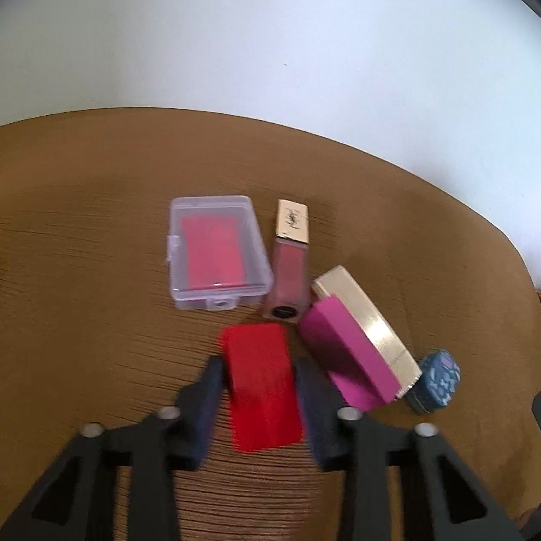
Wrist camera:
Q1. With the camera turning rightward, would whatever is at the centre of the current view leave the shot earlier or later than the small tin at (435, 380)?
A1. earlier

Q2. If a robot cleared objects in order of distance from the camera, nearest first, would the lip gloss tube be cleared before the red block at (263, 386)?
A2. no

Q3. If a horizontal line swept down the image from its top edge, which would it touch first, the lip gloss tube or the red block at (263, 386)?
A3. the lip gloss tube

